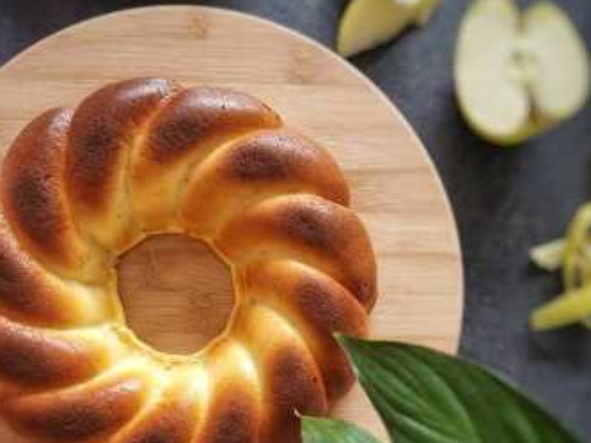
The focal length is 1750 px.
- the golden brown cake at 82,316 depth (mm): 897
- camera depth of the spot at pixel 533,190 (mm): 1001
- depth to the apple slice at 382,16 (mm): 977
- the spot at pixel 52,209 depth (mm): 882
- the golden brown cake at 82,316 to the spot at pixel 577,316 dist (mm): 281
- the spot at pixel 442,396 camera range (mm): 769
